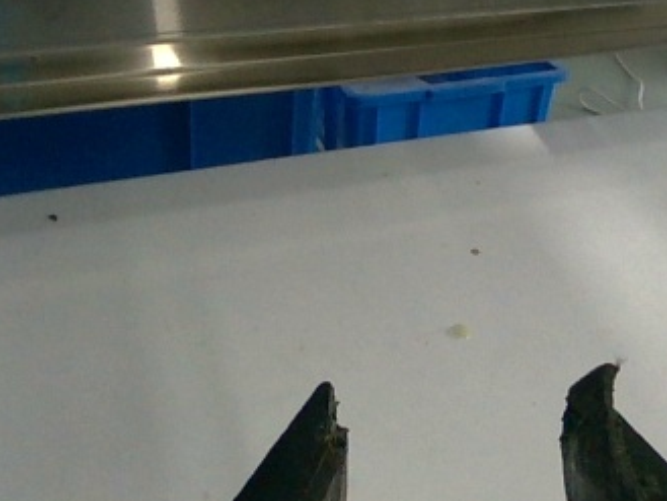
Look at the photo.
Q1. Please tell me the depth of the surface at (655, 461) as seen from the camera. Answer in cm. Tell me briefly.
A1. From the viewpoint of this photo, the surface at (655, 461) is 7.8 cm away.

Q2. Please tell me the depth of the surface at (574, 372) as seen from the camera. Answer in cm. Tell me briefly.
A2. The z-distance from the camera to the surface at (574, 372) is 40.9 cm.

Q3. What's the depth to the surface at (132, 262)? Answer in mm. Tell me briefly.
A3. The camera sees the surface at (132, 262) at a depth of 444 mm.

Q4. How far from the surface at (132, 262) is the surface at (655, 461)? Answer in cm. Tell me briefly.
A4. The estimated distance from the surface at (132, 262) to the surface at (655, 461) is 39.2 cm.

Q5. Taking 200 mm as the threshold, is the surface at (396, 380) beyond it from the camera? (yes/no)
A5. Yes

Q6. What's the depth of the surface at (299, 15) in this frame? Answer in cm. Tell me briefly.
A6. The distance from the camera to the surface at (299, 15) is 41.0 cm.

